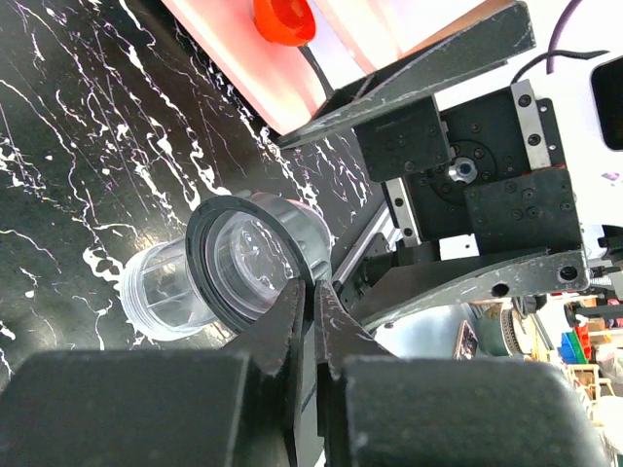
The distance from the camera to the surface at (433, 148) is 0.211 metres.
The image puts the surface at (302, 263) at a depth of 0.136 metres.
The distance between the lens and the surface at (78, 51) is 0.393 metres.
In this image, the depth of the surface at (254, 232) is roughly 0.184 metres.
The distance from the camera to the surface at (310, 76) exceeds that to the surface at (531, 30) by 0.492 metres.
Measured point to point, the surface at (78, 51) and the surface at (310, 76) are 0.366 metres apart.
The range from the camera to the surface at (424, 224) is 0.243 metres.
